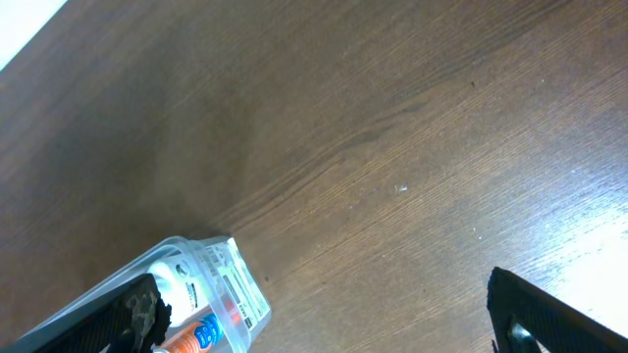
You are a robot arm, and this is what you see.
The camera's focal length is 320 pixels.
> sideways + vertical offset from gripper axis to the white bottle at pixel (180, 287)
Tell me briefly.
Go 12.0 centimeters to the left and 14.1 centimeters down.
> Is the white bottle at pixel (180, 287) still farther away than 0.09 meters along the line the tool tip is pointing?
Yes.
